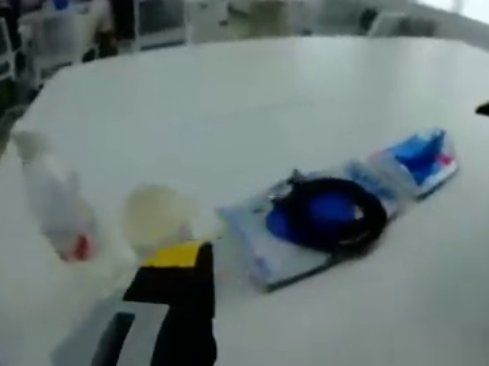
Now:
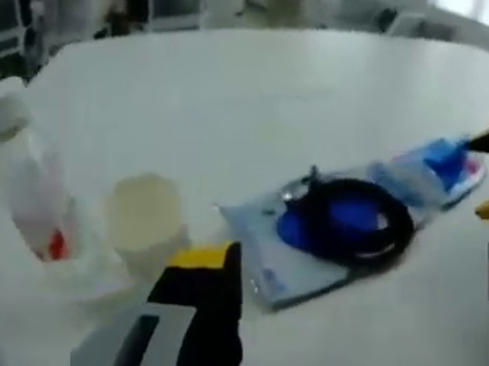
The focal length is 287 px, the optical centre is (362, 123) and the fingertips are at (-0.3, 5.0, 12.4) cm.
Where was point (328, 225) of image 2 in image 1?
[309, 218]
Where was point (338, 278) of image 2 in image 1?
[320, 263]
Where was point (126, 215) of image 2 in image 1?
[140, 220]
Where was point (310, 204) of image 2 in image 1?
[293, 202]
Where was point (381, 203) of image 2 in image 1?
[357, 197]
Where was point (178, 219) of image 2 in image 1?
[182, 220]
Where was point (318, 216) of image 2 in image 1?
[300, 212]
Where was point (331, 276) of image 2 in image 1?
[314, 261]
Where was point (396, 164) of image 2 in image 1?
[371, 161]
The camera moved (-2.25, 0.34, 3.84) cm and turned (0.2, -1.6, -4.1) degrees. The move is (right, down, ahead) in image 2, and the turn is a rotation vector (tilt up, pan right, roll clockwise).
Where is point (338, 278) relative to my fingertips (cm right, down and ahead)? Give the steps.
Match in image 1: (320, 263)
Lens distortion: too large to triangulate
Depth ≈ 21.4 cm
Right of the camera ≈ -2.0 cm
Down from the camera ≈ 12.9 cm
From the fingertips = (right, down, depth) − fingertips = (-2.0, 12.9, 21.4) − (-0.3, 5.0, 12.4) = (-1.7, 7.9, 9.0) cm
If I closed now, would that point be between the fingertips? no
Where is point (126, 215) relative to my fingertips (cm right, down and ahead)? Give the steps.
Match in image 1: (140, 220)
Lens distortion: too large to triangulate
Depth ≈ 13.3 cm
Right of the camera ≈ -15.4 cm
Down from the camera ≈ 6.0 cm
From the fingertips = (right, down, depth) − fingertips = (-15.4, 6.0, 13.3) − (-0.3, 5.0, 12.4) = (-15.1, 1.0, 0.9) cm
If I closed now, would that point be between the fingertips? no
